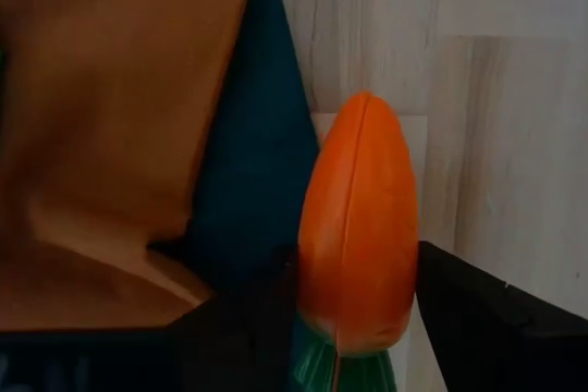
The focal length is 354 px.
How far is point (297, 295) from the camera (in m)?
0.10
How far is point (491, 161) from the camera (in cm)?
12.6
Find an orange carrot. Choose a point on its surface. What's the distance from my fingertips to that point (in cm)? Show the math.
Where the fingertips would meet: pixel (357, 260), depth ≈ 11.0 cm
Orange carrot: pixel (357, 222), depth ≈ 8.7 cm
Forward = object depth - fingertip depth = 8.7 - 11.0 = -2.3 cm
Right of the fingertips ≈ -0.2 cm
Down from the fingertips ≈ -1.3 cm
Total distance = sqrt(forward^2 + right^2 + down^2) = sqrt((-2.3)^2 + (-0.2)^2 + (-1.3)^2) = 2.6 cm
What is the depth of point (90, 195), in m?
0.11
